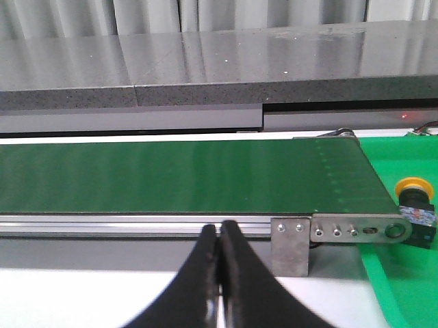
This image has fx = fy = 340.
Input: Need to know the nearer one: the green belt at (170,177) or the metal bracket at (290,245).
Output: the metal bracket
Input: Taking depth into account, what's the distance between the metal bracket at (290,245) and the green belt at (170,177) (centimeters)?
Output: 14 centimeters
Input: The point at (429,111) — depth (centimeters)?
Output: 57 centimeters
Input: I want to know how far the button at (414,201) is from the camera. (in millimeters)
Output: 355 millimeters
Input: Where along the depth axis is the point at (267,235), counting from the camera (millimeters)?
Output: 304 millimeters
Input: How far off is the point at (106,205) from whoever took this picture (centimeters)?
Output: 32 centimeters
